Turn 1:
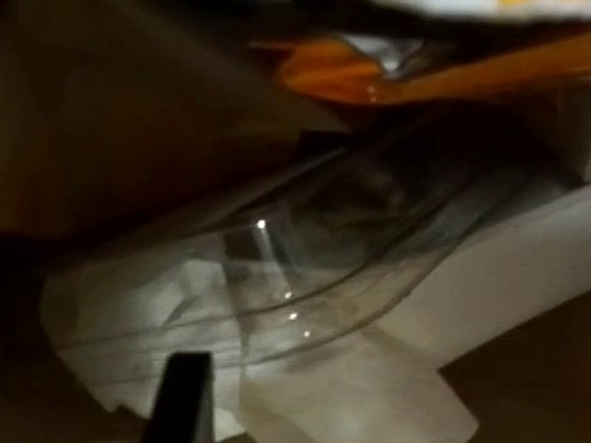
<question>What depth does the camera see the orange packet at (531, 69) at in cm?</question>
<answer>Somewhere near 21.0 cm.</answer>
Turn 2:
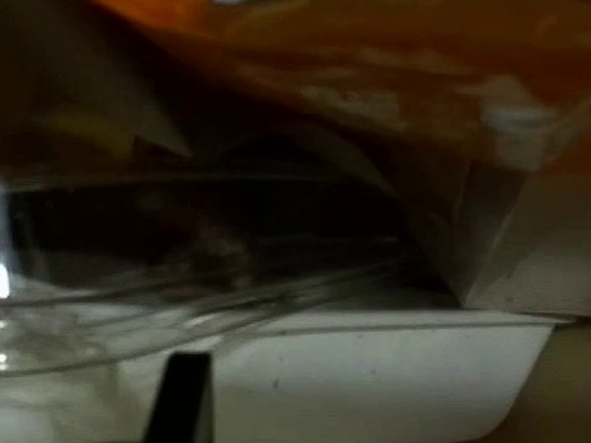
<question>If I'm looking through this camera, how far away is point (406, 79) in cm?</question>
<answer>It's 15.3 cm away.</answer>
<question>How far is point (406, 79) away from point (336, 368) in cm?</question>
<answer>10.5 cm or so.</answer>
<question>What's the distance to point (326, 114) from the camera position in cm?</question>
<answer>About 19.4 cm.</answer>
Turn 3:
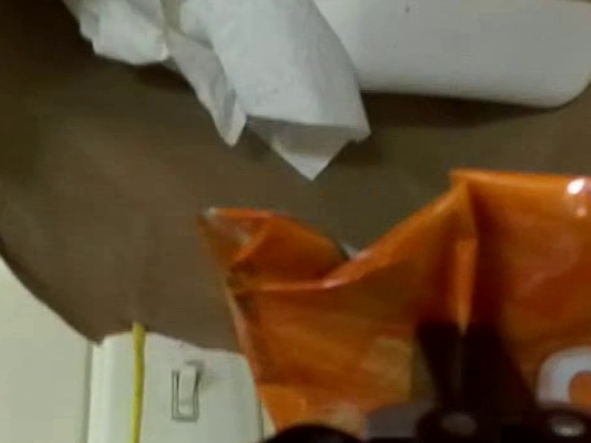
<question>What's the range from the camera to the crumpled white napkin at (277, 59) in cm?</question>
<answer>Close to 27.3 cm.</answer>
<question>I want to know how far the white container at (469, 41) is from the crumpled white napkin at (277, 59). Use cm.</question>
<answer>The distance is about 10.4 cm.</answer>
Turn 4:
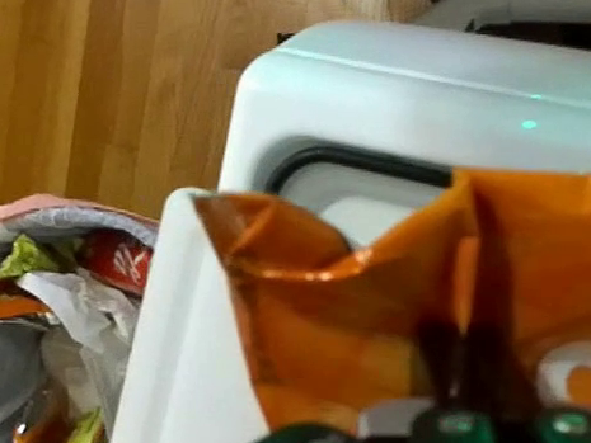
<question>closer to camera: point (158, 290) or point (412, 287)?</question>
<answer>That would be point (412, 287).</answer>
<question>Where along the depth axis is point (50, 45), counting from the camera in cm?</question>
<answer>148.9 cm.</answer>
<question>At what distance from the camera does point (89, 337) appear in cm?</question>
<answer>Roughly 91.7 cm.</answer>
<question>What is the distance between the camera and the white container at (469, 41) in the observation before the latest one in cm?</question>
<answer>The camera is 34.9 cm from the white container at (469, 41) in the observation before the latest one.</answer>
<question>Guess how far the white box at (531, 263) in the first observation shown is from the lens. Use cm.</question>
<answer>It's 33.0 cm away.</answer>
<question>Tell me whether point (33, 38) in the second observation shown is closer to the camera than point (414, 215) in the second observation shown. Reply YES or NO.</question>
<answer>YES</answer>
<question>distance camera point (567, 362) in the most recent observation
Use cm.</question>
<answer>It's about 16.7 cm away.</answer>
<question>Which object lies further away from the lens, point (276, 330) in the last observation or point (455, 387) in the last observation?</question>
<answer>It would be point (276, 330) in the last observation.</answer>
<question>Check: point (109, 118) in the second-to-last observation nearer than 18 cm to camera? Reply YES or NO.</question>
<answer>NO</answer>
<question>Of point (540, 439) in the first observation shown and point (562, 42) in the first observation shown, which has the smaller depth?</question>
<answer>That would be point (562, 42) in the first observation shown.</answer>
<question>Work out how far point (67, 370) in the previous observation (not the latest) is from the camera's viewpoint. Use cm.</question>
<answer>38.4 cm or so.</answer>
